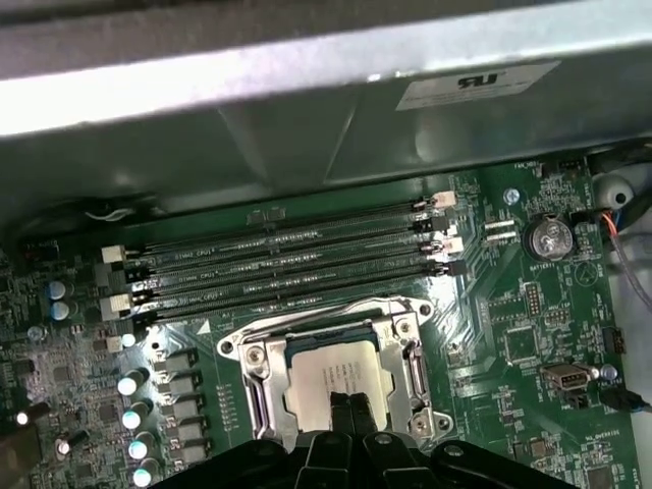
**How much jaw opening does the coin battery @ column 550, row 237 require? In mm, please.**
approx. 24 millimeters

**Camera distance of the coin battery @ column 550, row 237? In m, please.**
approx. 0.192 meters

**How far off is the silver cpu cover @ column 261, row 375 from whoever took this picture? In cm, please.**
approx. 18.4 centimeters

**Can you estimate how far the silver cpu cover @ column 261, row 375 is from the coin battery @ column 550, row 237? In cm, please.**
approx. 15.1 centimeters

